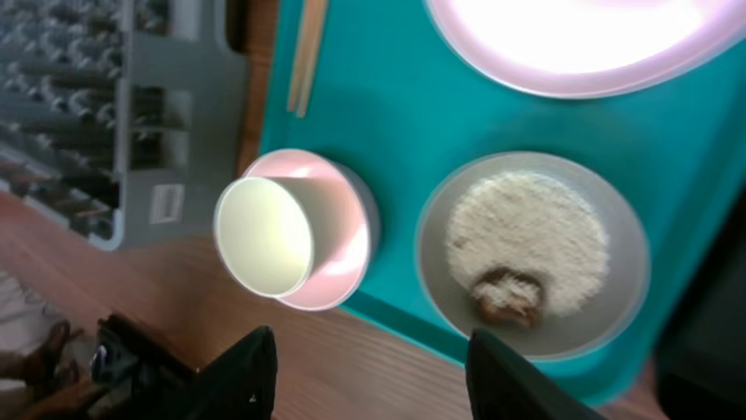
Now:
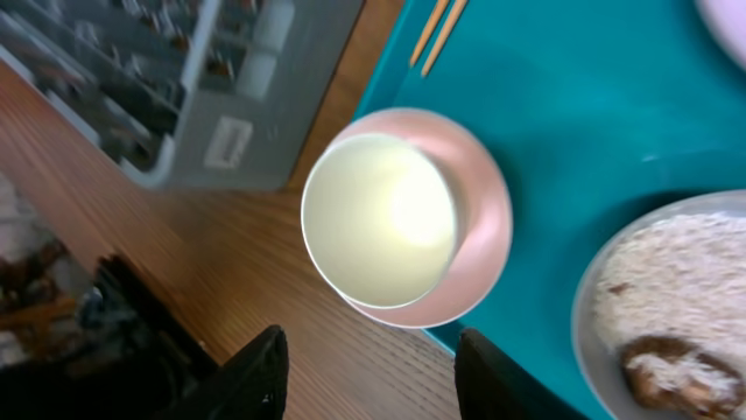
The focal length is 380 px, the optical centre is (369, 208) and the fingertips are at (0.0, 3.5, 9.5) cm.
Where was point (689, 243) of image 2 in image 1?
[493, 198]
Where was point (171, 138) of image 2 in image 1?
[118, 209]
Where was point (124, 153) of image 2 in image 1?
[91, 229]
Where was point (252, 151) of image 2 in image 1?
[188, 204]
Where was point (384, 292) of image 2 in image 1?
[279, 283]
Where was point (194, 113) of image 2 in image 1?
[131, 188]
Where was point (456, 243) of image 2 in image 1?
[311, 239]
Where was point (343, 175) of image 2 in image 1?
[235, 212]
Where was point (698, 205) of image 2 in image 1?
[490, 168]
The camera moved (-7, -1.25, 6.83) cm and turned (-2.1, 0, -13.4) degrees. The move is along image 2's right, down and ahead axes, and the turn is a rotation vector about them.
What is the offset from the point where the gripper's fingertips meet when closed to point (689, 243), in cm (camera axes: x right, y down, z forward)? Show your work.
In image 1: (493, 198)
Lens distortion: small
With the camera's turn undone = (493, 198) rotated by (2.1, 0, 13.4) degrees = (494, 213)
Shift in x = 494 − 689 = -195 px
Pixels from centre = 494 − 369 = 125 px
Depth = (focal length × move right − pixels from centre × move ahead) / shift = (380 × (-7) − 125 × 6.83) / (-195) = (-2660 − 853.75) / (-195) = -3513.75 / (-195) = 18.0 cm
Right of the camera ≈ 15.4 cm
Down from the camera ≈ 1.7 cm
Offset = (right, down, depth) − fingertips = (15.4, 1.7, 18.0) − (0.0, 3.5, 9.5) = (15.4, -1.8, 8.5) cm
Between the fingers? no
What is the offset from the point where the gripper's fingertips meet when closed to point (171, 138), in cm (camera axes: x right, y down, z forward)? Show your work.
In image 1: (118, 209)
Lens distortion: small
With the camera's turn undone = (118, 209) rotated by (2.1, 0, 13.4) degrees = (125, 137)
Shift in x = 125 − 171 = -46 px
Pixels from centre = 125 − 369 = -244 px
Depth = (focal length × move right − pixels from centre × move ahead) / shift = (380 × (-7) − (-244) × 6.83) / (-46) = (-2660 − (-1666.52)) / (-46) = -993.48 / (-46) = 21.6 cm
Right of the camera = (x − centre x) × depth / focal length = (171 − 369) × 21.6 / 380 = -11.3 cm
Down from the camera = (y − centre y) × depth / focal length = (138 − 208) × 21.6 / 380 = -4.0 cm
Offset = (right, down, depth) − fingertips = (-11.3, -4.0, 21.6) − (0.0, 3.5, 9.5) = (-11.3, -7.5, 12.1) cm
Between the fingers? no
